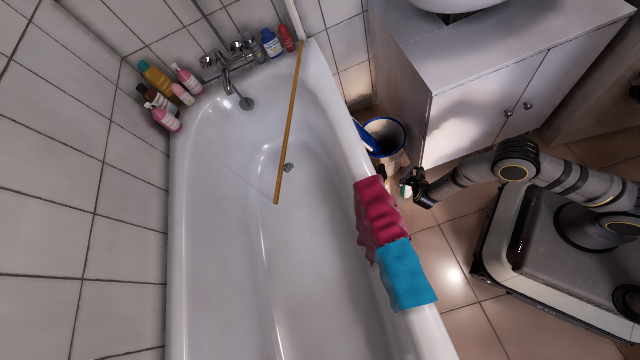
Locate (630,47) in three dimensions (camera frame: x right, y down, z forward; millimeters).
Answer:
(902, -385, 736)

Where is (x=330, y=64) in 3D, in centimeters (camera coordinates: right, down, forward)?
(5.1, -55.6, 122.1)

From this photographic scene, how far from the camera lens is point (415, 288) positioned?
57.3cm

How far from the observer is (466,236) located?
111.3 cm

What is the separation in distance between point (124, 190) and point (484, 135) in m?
1.329

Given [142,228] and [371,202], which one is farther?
[142,228]

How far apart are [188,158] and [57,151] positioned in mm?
379

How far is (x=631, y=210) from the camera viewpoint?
0.534 meters

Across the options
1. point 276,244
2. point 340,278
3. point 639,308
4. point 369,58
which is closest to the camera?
point 639,308

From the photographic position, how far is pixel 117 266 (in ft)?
2.143

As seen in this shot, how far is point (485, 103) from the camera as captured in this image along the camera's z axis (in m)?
0.865

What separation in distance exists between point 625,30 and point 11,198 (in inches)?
62.67

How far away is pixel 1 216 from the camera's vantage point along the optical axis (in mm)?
481

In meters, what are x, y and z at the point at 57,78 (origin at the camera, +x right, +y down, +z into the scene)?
(-0.711, -0.275, 0.686)

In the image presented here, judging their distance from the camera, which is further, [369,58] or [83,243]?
[369,58]

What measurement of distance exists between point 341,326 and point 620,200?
0.845 m

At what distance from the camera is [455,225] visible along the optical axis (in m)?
1.143

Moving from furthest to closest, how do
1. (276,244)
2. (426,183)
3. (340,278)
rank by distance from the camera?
(276,244) → (340,278) → (426,183)

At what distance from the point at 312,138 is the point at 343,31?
0.490m

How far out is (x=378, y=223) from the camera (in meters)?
0.656

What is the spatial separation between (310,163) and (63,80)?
89.1cm

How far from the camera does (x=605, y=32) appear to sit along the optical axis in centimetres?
72.1

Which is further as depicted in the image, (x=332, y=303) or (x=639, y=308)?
(x=332, y=303)
